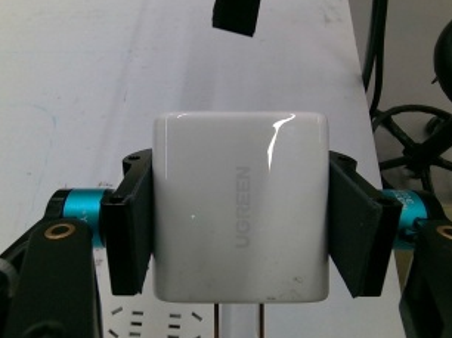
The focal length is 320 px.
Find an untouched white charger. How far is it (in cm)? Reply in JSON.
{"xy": [240, 161], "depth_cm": 7.9}
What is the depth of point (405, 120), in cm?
102.7
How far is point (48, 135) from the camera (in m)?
0.307
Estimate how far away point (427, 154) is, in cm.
83.9
